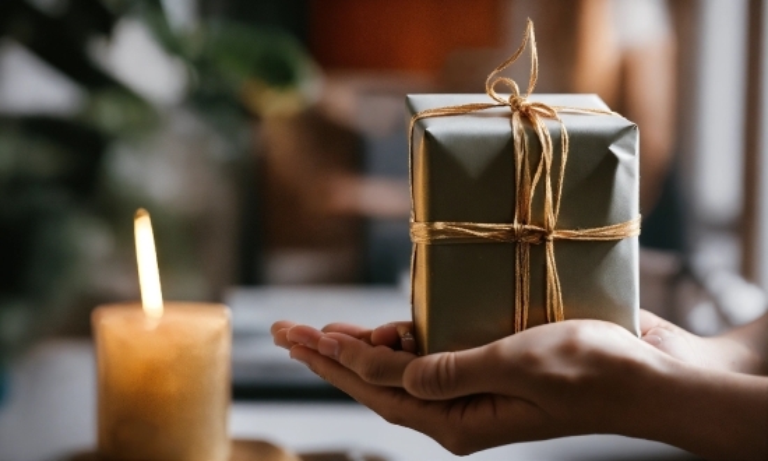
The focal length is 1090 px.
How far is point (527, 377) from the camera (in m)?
0.473
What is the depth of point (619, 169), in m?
0.500
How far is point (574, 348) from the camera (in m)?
0.470
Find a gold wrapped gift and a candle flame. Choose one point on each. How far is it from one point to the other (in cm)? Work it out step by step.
Gold wrapped gift: pixel (521, 214), depth ≈ 49.3 cm
Candle flame: pixel (147, 264), depth ≈ 49.2 cm
Offset across the image ≈ 17.0 cm
Depth offset = 49.3 - 49.2 = 0.1 cm
Straight-line distance = √(offset across the image² + depth offset²) = √(17.0² + 0.1²) = 17.0 cm
